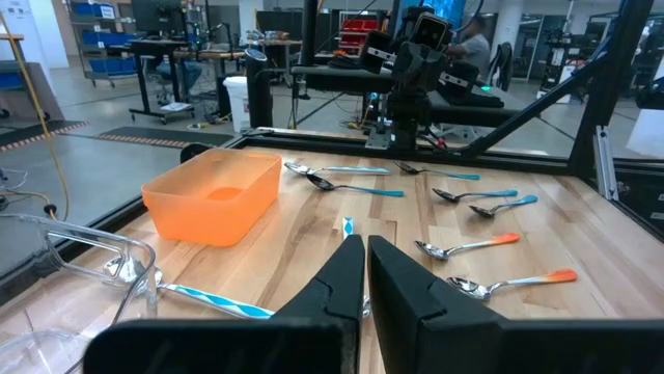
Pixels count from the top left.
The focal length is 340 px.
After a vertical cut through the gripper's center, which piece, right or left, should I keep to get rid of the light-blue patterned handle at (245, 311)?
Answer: Right
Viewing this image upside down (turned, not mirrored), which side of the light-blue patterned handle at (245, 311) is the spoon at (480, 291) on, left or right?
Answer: Left
